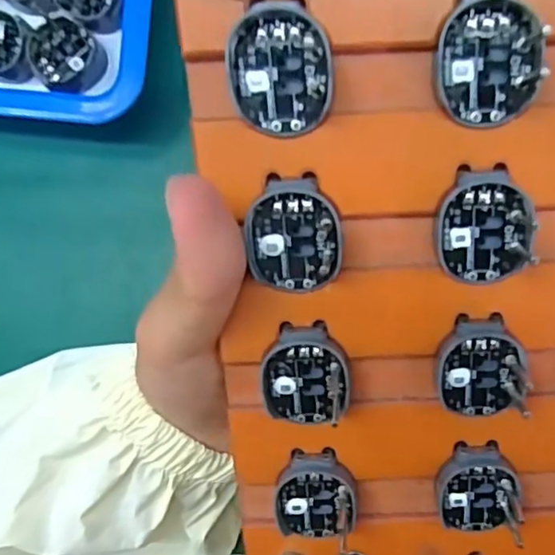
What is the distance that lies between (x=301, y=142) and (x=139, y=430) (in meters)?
0.112

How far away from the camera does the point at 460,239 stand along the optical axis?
0.518ft

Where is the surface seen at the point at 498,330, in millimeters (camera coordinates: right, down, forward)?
(62, 15, 161)

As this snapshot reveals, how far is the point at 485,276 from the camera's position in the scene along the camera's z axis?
15.9cm

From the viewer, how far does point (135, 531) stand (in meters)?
0.220

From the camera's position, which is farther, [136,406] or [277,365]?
[136,406]

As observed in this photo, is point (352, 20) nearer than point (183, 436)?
Yes

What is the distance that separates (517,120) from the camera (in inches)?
5.98

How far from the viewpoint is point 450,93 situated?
0.153 m

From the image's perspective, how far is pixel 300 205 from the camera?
163mm

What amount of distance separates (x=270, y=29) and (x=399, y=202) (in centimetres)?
5.2

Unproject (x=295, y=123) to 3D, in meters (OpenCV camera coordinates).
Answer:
(0.006, -0.038, 0.160)

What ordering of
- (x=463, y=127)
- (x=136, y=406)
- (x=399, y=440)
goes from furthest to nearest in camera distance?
1. (x=136, y=406)
2. (x=399, y=440)
3. (x=463, y=127)

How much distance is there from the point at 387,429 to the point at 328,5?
0.114 m

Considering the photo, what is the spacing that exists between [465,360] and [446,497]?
0.147ft

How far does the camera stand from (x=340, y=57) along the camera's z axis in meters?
0.160

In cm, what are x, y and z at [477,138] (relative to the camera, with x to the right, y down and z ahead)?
(5.2, -3.5, 15.5)

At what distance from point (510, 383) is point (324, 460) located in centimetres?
6.0

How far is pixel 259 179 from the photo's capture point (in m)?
0.166

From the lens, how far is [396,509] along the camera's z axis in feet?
0.594

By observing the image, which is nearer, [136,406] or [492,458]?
[492,458]

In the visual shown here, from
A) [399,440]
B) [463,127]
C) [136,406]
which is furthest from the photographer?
[136,406]
